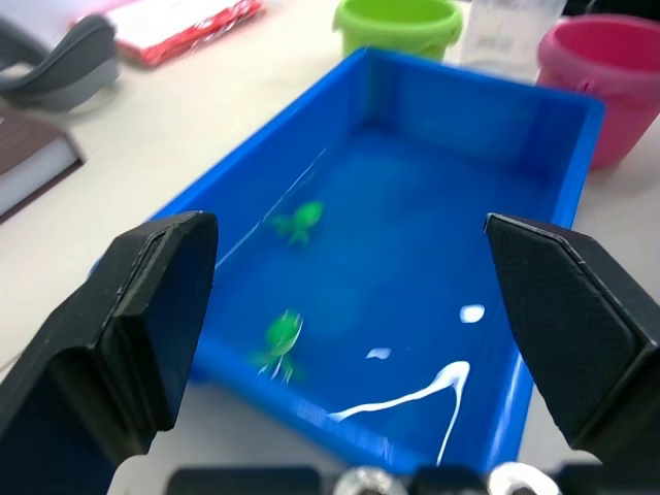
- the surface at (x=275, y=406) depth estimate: 15.1 centimetres
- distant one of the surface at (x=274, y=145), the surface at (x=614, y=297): the surface at (x=274, y=145)
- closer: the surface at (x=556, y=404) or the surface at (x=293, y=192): the surface at (x=556, y=404)
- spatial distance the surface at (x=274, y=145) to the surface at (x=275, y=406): 17.1 centimetres
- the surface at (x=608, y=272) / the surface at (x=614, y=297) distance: 0.6 centimetres
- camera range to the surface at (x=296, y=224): 29.3 centimetres
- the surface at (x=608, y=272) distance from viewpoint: 6.5 centimetres
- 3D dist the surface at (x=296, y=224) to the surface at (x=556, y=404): 23.4 centimetres
